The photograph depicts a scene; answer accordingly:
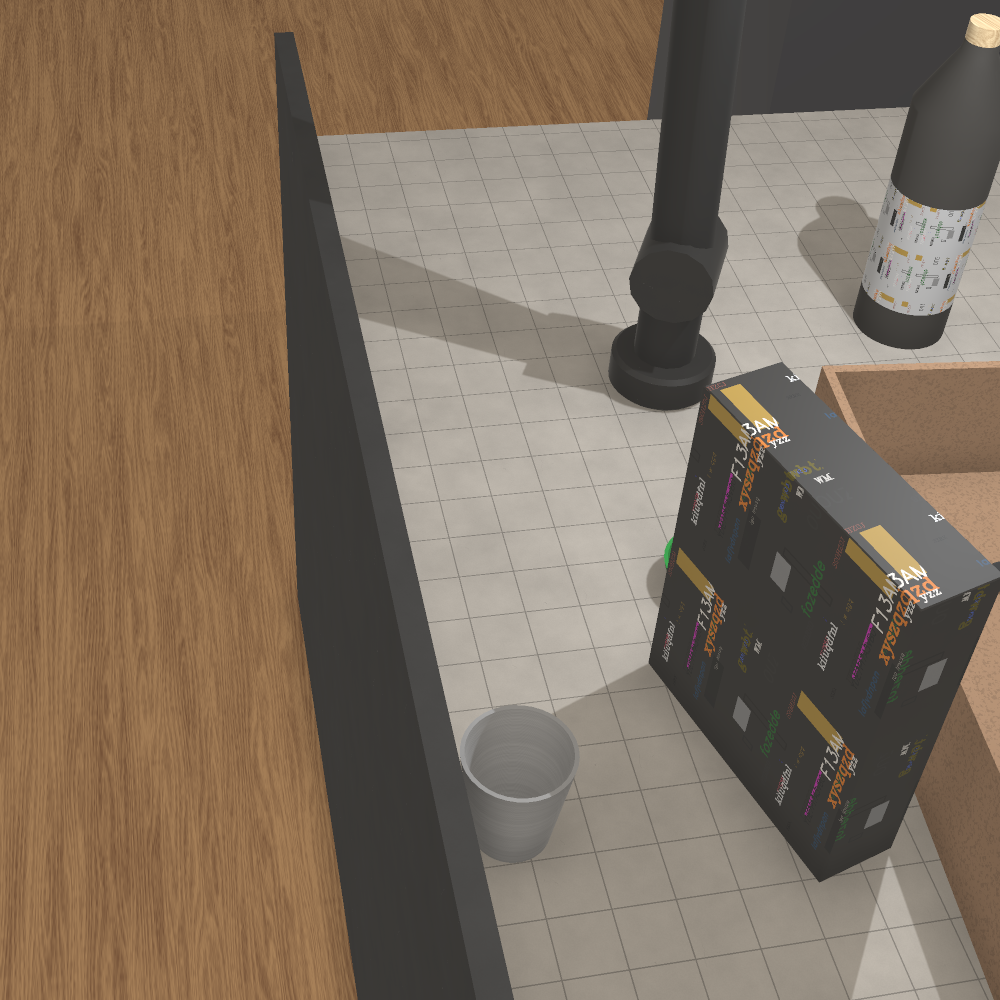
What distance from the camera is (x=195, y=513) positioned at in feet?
7.501

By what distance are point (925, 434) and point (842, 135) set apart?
22.98 inches

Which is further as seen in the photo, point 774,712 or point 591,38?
point 591,38

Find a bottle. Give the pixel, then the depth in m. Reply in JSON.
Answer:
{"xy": [935, 195], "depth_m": 1.337}

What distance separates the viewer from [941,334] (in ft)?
4.799

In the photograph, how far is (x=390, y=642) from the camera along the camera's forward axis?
1054mm

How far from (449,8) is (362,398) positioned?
2614 mm

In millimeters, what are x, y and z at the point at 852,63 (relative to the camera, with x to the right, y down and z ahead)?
(585, -725, 2524)

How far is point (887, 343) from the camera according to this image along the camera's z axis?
57.13 inches

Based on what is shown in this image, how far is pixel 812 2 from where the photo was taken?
2431 mm

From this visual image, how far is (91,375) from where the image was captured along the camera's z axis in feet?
8.217

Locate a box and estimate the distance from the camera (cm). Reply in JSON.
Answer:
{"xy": [814, 616], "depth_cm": 92.4}

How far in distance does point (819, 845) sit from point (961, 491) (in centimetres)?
42.7

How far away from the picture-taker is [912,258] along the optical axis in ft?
4.542

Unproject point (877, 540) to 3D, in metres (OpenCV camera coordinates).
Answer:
(0.215, 0.023, 0.866)

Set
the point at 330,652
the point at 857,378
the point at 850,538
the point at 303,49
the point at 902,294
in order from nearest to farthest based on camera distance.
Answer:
the point at 850,538 → the point at 857,378 → the point at 902,294 → the point at 330,652 → the point at 303,49

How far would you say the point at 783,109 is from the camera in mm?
2559

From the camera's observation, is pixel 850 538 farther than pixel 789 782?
No

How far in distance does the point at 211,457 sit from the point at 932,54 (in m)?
1.367
